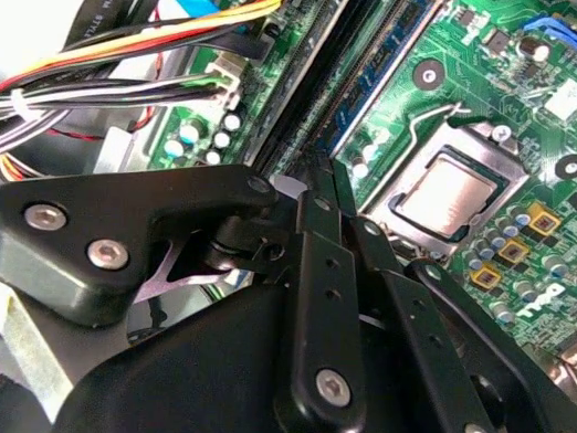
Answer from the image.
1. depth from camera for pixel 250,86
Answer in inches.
6.7 in.
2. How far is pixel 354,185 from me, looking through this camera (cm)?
19.1 cm.
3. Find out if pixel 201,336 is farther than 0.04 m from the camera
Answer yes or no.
Yes.
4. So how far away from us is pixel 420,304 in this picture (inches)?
3.8 in.
